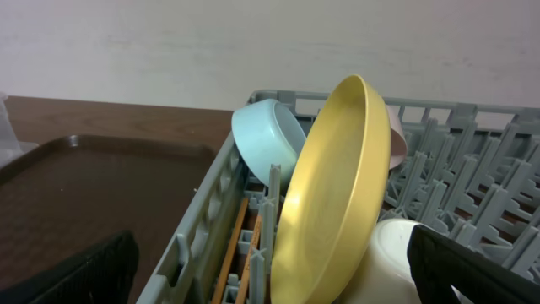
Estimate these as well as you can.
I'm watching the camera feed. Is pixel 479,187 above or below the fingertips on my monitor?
Above.
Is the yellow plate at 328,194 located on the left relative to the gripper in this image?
No.
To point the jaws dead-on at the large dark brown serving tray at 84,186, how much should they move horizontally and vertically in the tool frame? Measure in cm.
25.7 left; 13.1 down
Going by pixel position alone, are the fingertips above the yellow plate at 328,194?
No.
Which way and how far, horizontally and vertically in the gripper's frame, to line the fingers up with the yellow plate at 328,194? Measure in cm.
5.5 right; 6.9 down
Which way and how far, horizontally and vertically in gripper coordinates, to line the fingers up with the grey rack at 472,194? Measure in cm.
28.0 right; 13.7 down
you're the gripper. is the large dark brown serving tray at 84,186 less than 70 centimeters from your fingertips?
Yes.
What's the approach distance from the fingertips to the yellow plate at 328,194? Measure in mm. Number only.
140
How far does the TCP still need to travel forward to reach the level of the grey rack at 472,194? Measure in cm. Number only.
24.3
